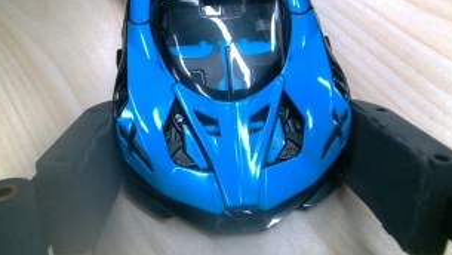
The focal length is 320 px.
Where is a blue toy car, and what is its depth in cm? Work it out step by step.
Location: (231, 106)
Edge pixels: (116, 84), (342, 74)
Apparent span = sqrt((342 - 116)^2 + (84 - 74)^2) = 226 px
Physical span ≈ 5.8 cm
Depth = focal length * physical span / apparent span = 320 * 5.8 / 226 = 8.2 cm
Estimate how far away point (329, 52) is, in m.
0.086
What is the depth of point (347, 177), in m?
0.088
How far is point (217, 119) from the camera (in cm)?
7.6
